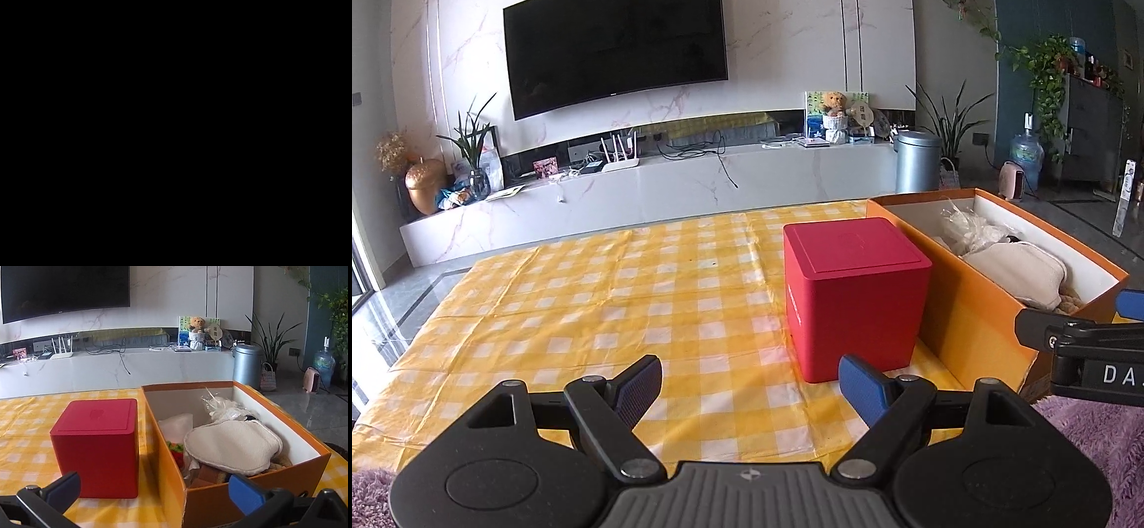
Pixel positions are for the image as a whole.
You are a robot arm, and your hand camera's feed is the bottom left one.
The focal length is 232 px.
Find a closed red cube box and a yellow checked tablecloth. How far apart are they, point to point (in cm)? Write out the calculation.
Closed red cube box: pixel (98, 449), depth: about 29.6 cm
Yellow checked tablecloth: pixel (5, 433), depth: about 49.9 cm
Difference across the image: about 30.7 cm
Depth difference = 49.9 - 29.6 = 20.3 cm
Distance = sqrt(difference across the image^2 + depth difference^2) = sqrt(30.7^2 + 20.3^2) = 36.8 cm
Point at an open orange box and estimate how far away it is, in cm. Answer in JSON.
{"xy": [322, 461], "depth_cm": 24.2}
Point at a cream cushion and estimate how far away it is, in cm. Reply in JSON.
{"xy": [233, 446], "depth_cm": 33.0}
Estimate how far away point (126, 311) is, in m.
1.859
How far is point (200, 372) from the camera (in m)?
1.937
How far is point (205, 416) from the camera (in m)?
0.504
